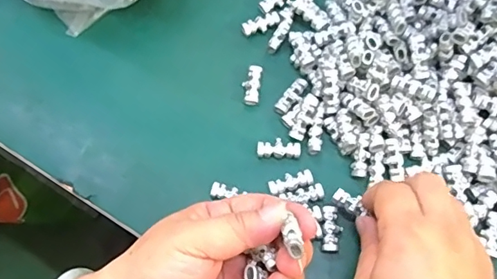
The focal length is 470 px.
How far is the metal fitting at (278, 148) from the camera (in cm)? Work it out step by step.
Endpoints: (256, 148), (301, 148)
Actual size ~ 3.2 cm
Size in pixels = 301 - 256 = 45 px
Distance from the camera = focal length * actual size / size in pixels = 470 * 3.2 / 45 = 33.4 cm
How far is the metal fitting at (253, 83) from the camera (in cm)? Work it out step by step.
Endpoints: (253, 65), (248, 105)
Actual size ~ 3.0 cm
Size in pixels = sqrt((253 - 248)**2 + (105 - 65)**2) = 40 px
Distance from the camera = focal length * actual size / size in pixels = 470 * 3.0 / 40 = 35.2 cm
